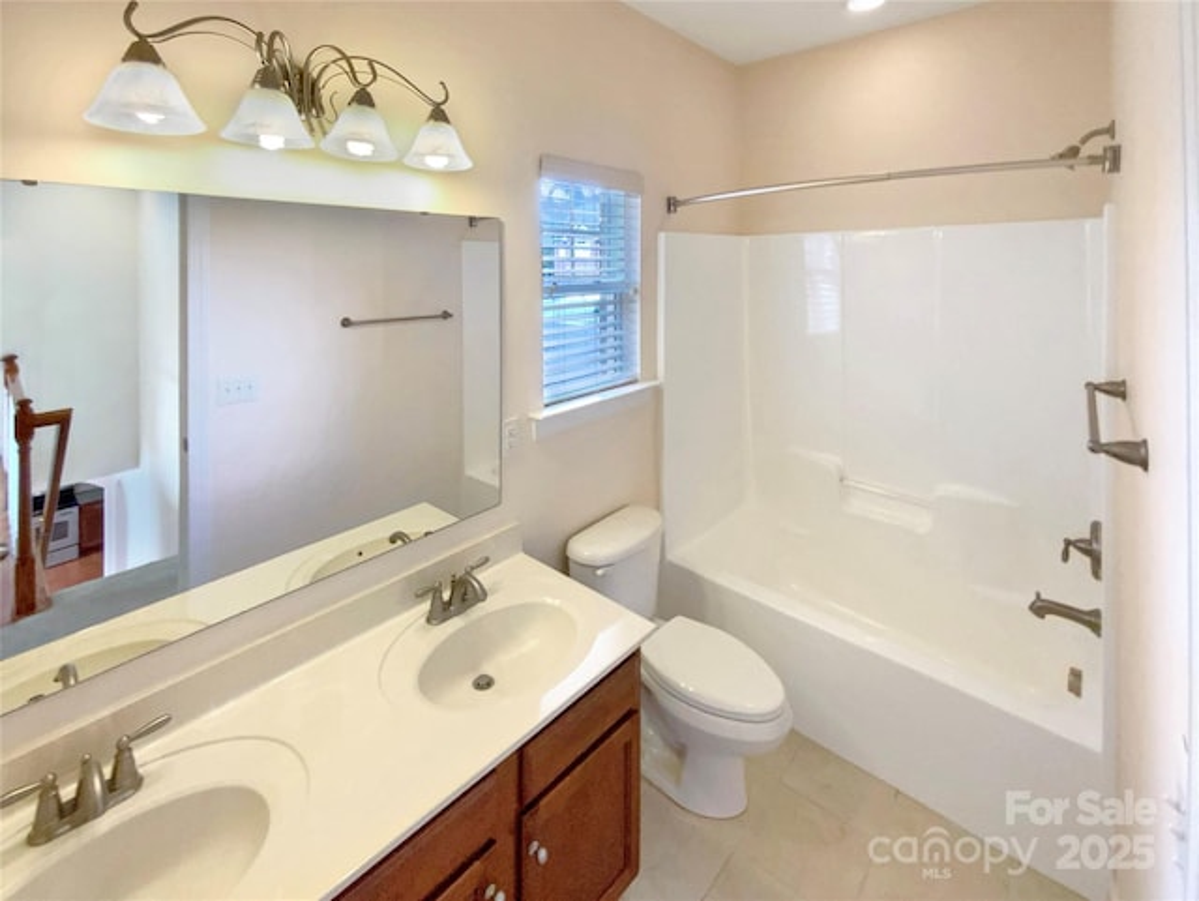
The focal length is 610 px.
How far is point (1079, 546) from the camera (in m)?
1.629
